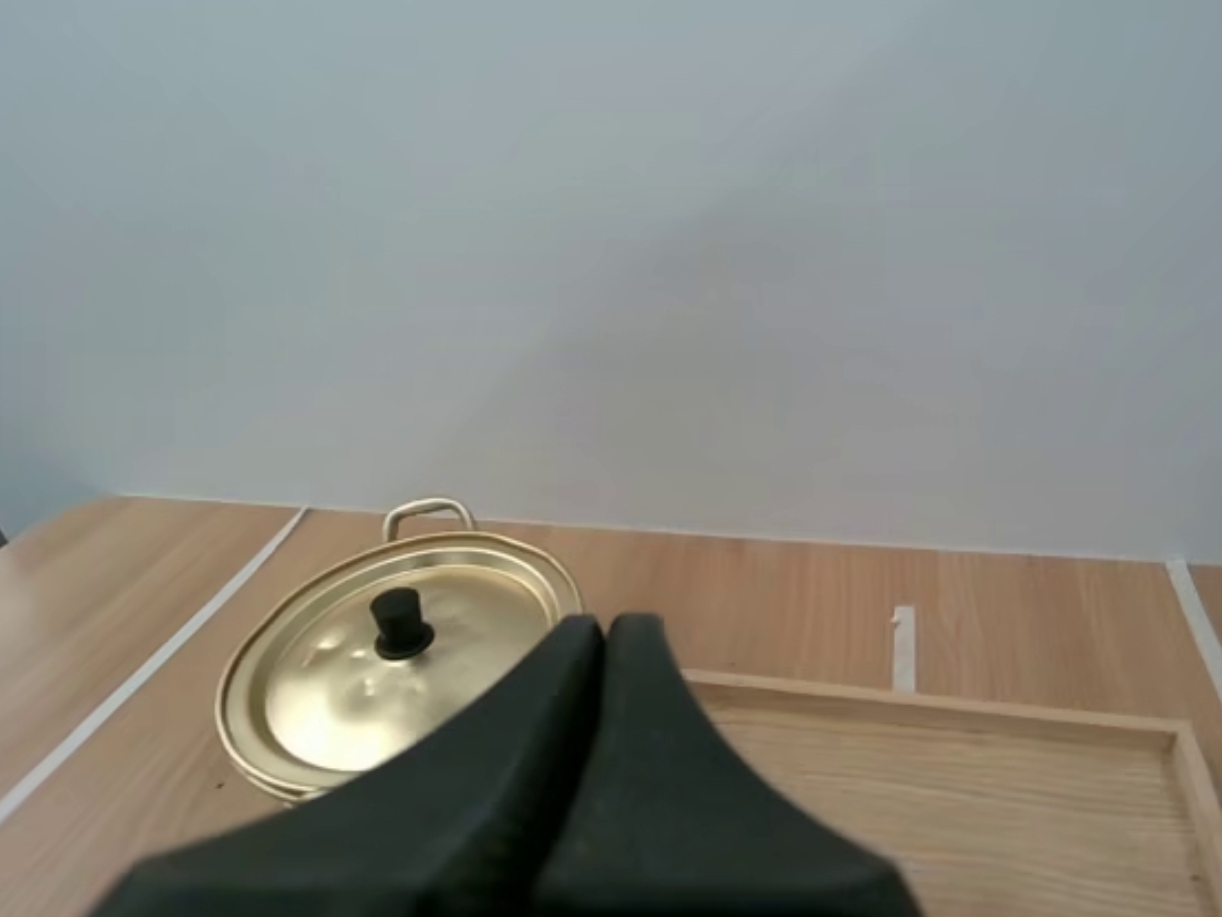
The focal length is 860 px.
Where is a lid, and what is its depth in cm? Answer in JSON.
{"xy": [397, 639], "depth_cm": 39.5}
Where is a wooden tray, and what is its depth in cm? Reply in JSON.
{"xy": [1037, 822], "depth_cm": 37.3}
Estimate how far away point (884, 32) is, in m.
0.412
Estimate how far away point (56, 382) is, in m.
0.651
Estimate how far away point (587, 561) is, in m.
0.578
